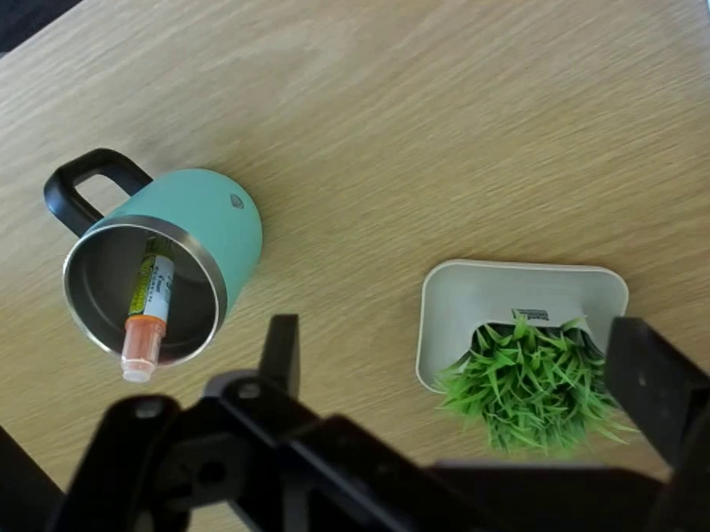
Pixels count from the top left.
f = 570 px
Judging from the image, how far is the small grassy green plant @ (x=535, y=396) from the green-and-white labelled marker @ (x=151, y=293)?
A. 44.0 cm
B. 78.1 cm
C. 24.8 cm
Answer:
C
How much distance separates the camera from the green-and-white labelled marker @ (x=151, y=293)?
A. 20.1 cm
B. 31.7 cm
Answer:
B
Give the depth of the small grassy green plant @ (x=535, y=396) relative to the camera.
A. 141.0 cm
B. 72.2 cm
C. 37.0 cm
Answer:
C
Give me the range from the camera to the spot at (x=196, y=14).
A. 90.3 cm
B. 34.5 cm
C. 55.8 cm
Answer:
B
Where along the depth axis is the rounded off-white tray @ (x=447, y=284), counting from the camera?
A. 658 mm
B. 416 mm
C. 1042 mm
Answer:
B
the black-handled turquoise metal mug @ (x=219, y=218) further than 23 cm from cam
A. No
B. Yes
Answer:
B
